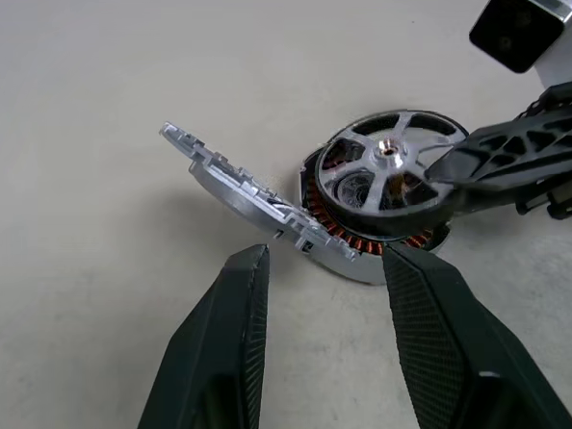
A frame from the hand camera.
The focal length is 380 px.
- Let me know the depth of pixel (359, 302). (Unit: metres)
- 0.192m
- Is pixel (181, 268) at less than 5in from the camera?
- No
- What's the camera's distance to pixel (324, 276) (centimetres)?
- 19.9cm
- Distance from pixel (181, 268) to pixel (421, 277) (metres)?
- 0.146m
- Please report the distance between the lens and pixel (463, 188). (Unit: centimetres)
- 16.2cm
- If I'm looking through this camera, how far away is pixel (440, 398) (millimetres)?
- 66mm
